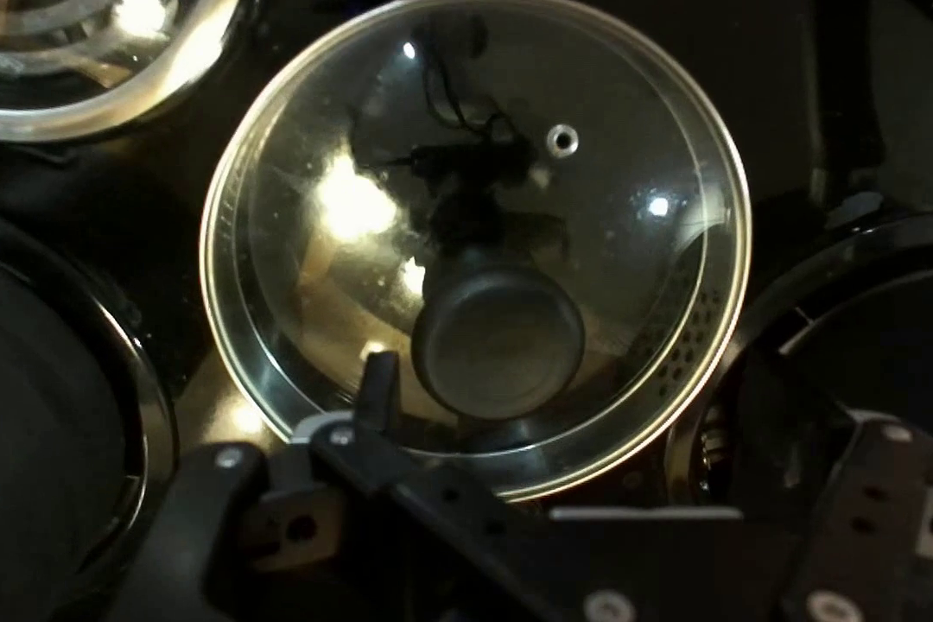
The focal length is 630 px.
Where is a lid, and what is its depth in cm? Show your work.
Pixel: (476, 204)
Edge pixels: (221, 163), (740, 302)
Size in the image = sqrt((740 - 221)^2 + (302 - 163)^2) = 537 px
Actual size ≈ 19.9 cm
Depth = focal length * actual size / size in the image = 630 * 19.9 / 537 = 23.3 cm
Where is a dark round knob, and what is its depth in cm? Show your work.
Pixel: (499, 339)
Edge pixels: (413, 341), (583, 341)
Size in the image = 583 - 413 = 170 px
Actual size ≈ 5.0 cm
Depth = focal length * actual size / size in the image = 630 * 5.0 / 170 = 18.5 cm
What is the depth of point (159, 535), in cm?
8.6
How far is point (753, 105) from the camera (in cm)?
25.1
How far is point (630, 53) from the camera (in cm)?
21.0
